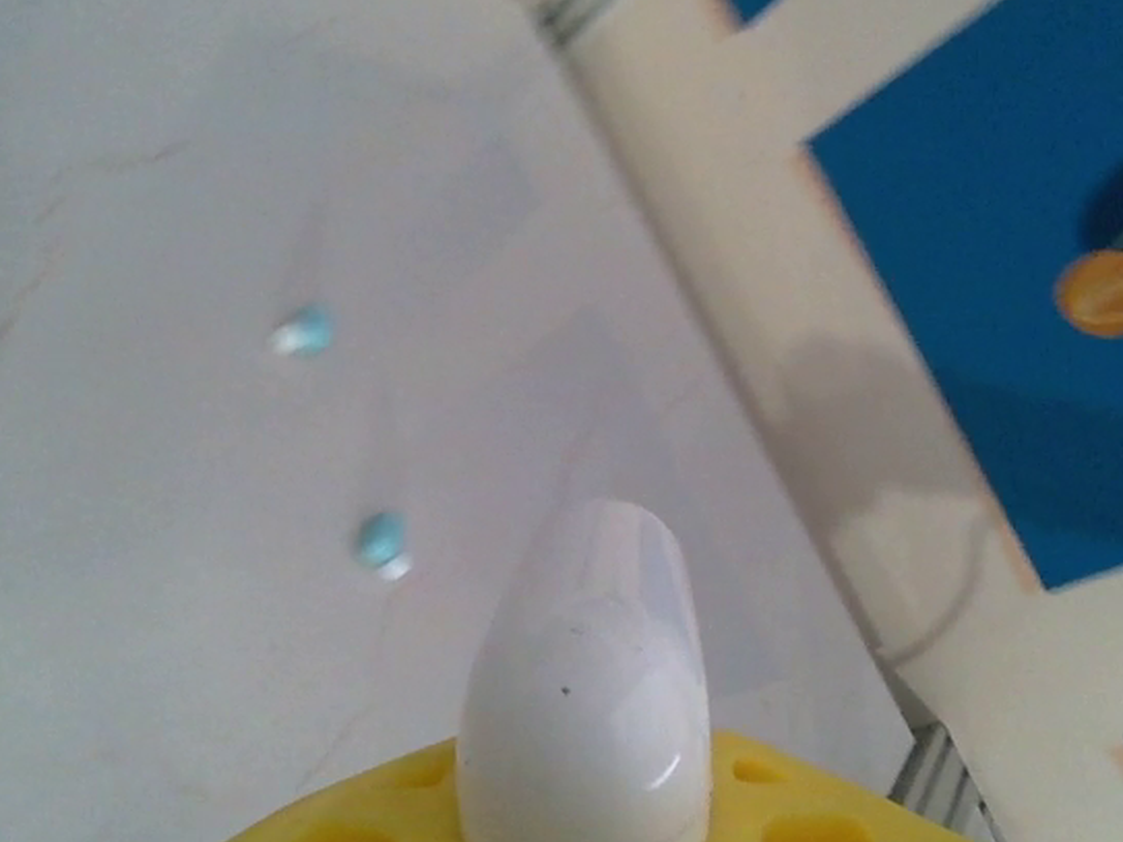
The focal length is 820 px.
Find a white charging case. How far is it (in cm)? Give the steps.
Pixel: (584, 687)
Edge pixels: (458, 737), (710, 737)
Size in the image = 710 - 458 = 252 px
Actual size ≈ 2.0 cm
Depth = focal length × actual size / size in the image = 820 × 2.0 / 252 = 6.5 cm
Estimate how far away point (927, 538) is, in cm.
68.2
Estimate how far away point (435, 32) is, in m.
0.570
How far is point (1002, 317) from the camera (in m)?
0.623
